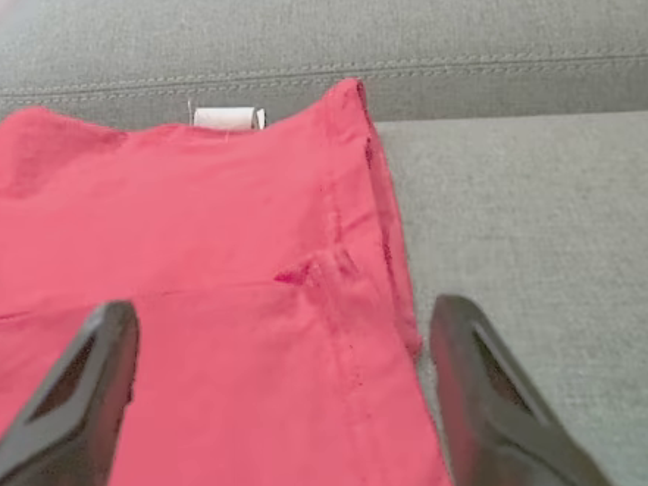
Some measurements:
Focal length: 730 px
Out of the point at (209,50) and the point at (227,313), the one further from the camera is the point at (209,50).
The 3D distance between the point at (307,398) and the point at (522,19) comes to 33.7 centimetres.
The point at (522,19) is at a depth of 43.3 centimetres.
